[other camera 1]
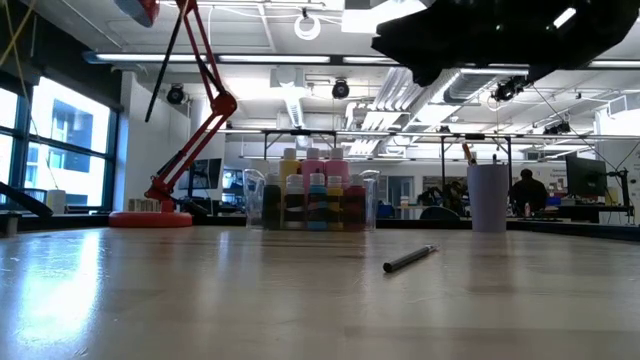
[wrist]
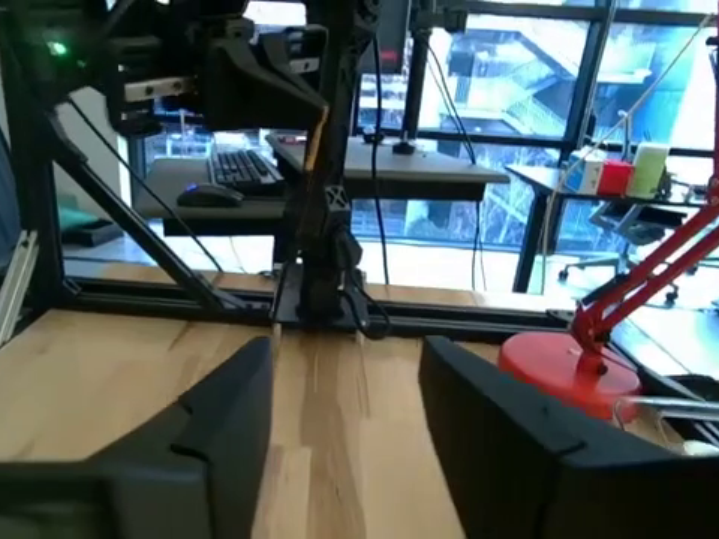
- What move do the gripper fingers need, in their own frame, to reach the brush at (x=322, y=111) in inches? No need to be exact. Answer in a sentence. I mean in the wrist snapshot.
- To bring the fingertips to the brush at (x=322, y=111), the gripper must move 0 inches left, 2 inches up and 9 inches forward.
